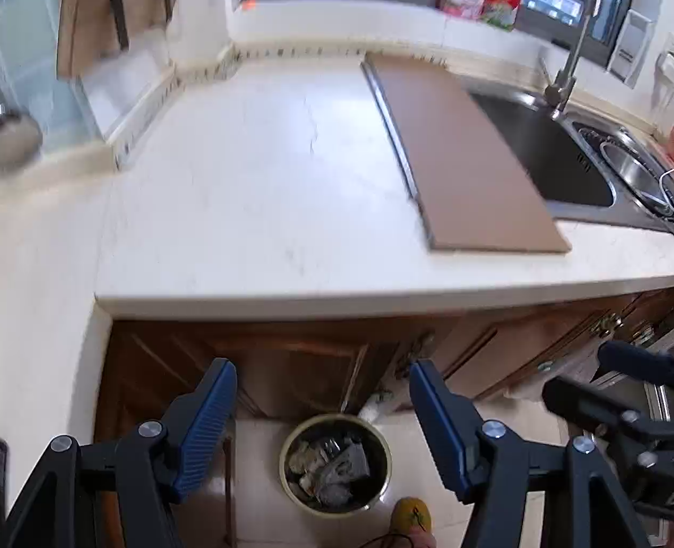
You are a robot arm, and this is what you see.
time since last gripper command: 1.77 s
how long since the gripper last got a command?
It's been 1.77 s since the last gripper command.
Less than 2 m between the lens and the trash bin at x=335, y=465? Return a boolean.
True
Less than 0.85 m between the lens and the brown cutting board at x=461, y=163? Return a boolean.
True
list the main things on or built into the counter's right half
There's a flat brown board, a metal sink and a faucet.
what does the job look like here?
It looks like some kind of kitchen tidying or cleanup, though nothing is gripped yet.
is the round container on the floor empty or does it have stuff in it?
has stuff in it
